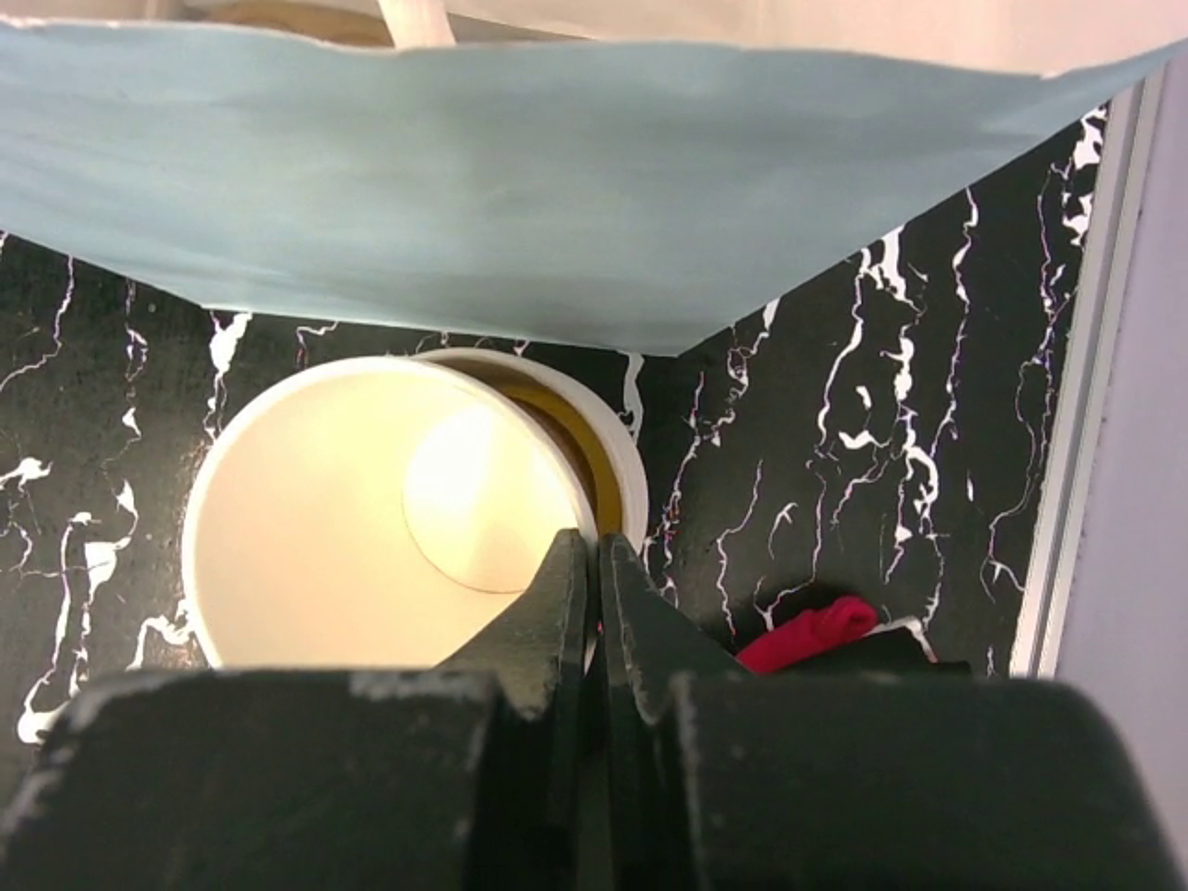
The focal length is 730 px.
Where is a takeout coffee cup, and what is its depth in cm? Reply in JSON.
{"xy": [372, 502], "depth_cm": 19.1}
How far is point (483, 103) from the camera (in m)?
0.073
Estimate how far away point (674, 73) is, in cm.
6.6
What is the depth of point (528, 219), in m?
0.120
